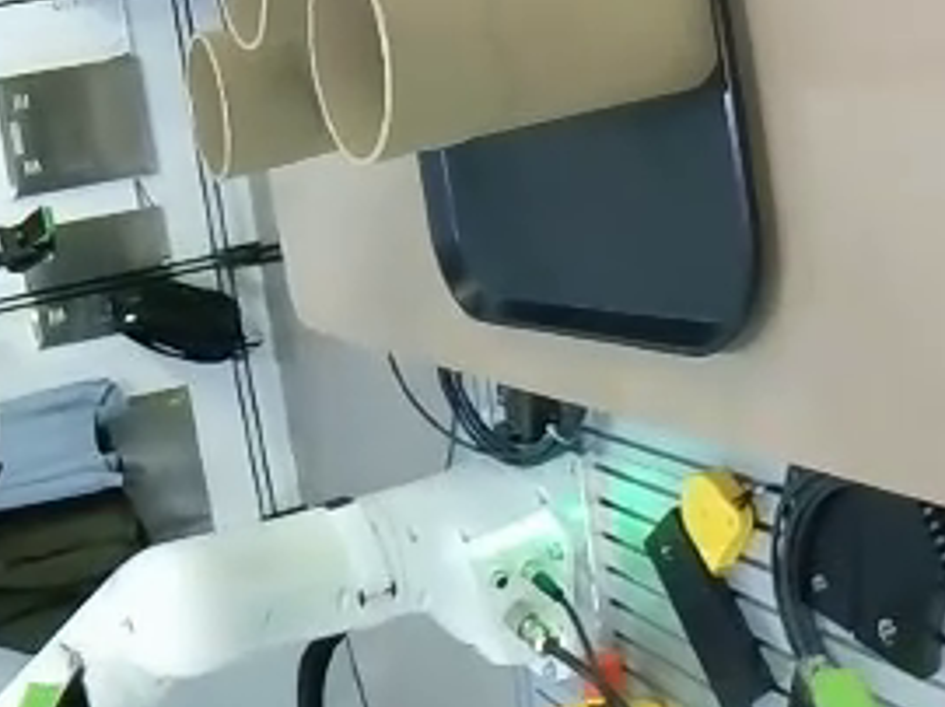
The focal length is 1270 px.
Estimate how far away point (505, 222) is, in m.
0.75
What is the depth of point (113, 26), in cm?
427.5
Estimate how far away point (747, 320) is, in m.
0.53
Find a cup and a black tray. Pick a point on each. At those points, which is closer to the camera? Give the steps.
Cup: pixel (446, 47), depth ~ 45.7 cm
Black tray: pixel (607, 229), depth ~ 64.3 cm
Comparison: 45.7 < 64.3
Answer: cup
